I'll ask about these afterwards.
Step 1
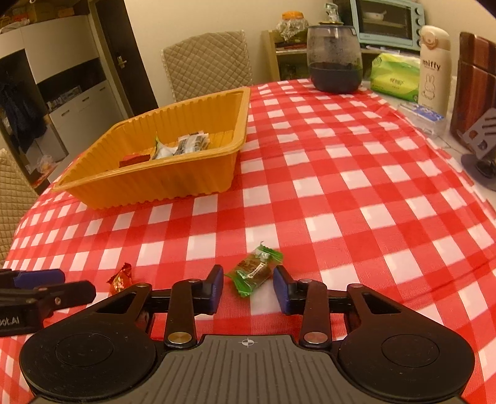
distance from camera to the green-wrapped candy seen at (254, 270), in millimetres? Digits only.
155
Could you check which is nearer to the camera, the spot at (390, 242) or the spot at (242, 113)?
spot at (390, 242)
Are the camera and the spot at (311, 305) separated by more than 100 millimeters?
no
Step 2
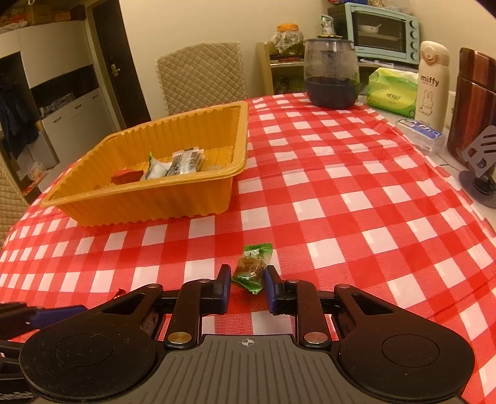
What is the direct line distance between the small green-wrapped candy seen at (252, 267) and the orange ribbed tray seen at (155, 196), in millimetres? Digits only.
130
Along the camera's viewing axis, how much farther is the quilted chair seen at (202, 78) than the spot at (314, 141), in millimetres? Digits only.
660
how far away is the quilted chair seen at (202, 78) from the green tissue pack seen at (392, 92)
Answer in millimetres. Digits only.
911
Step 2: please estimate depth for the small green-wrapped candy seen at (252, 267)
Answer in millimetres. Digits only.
139
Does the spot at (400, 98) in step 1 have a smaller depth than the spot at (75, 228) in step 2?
no
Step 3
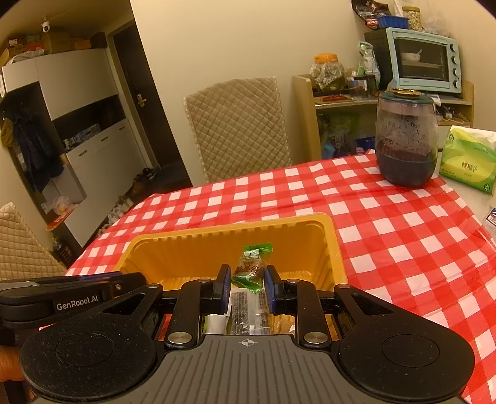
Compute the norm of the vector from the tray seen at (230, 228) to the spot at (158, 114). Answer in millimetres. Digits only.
3024
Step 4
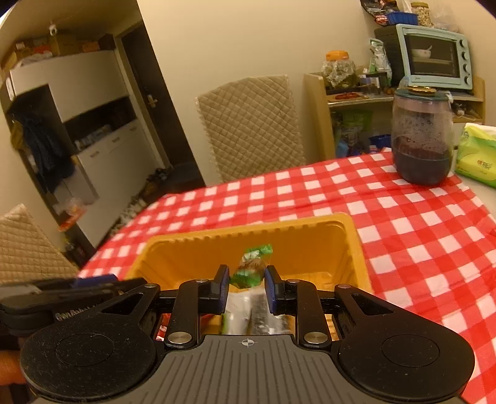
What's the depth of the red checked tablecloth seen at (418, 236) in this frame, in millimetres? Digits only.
252
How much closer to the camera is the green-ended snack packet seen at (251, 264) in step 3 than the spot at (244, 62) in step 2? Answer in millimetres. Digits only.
983
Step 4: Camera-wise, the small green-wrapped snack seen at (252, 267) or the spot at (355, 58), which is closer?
small green-wrapped snack seen at (252, 267)
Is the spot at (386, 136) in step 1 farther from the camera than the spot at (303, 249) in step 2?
yes
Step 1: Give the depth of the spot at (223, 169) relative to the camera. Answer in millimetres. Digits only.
224
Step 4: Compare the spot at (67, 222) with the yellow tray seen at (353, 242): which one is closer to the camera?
yellow tray seen at (353, 242)
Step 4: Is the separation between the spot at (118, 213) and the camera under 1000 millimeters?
no
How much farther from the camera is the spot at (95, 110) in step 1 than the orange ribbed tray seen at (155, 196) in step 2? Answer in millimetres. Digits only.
1916
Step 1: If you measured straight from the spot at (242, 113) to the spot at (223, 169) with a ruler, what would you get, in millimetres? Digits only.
77
